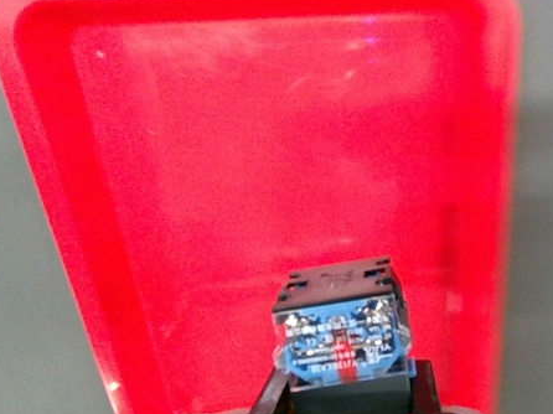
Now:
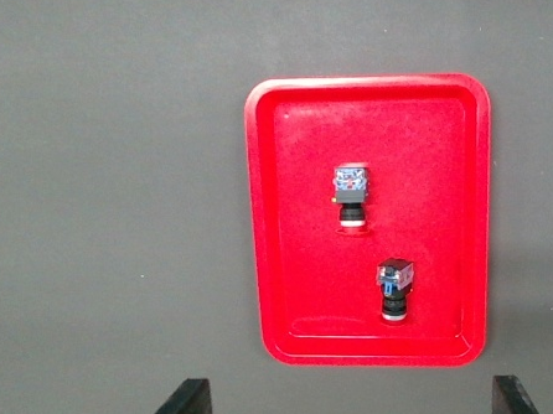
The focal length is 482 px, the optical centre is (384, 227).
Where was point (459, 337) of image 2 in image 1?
hidden
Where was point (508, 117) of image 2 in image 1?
[548, 46]
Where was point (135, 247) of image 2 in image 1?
out of view
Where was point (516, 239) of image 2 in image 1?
[548, 267]
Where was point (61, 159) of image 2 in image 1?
out of view
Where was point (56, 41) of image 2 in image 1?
out of view
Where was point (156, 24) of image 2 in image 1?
out of view
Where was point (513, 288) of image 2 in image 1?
[539, 340]
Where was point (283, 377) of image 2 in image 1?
out of view
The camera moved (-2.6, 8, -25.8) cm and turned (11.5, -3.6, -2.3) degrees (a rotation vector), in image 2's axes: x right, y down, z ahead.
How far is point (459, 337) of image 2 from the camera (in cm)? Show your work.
Match in image 1: hidden, so can't triangulate
Depth ≈ 58.4 cm
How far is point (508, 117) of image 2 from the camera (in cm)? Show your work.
Match in image 1: (548, 46)
Lens distortion: small
With the camera's turn undone = (548, 46) rotated by (-11.5, 3.6, 2.3) degrees = (578, 154)
Parallax in x = 578 − 508 = 70 px
Pixels from centre = 578 − 384 = 194 px
Depth = (focal length × move right − pixels from centre × move ahead) / parallax = (482 × (-2.6) − 194 × (-25.8)) / 70 = (-1253.2 − (-5005.2)) / 70 = 3752 / 70 = 53.6 cm
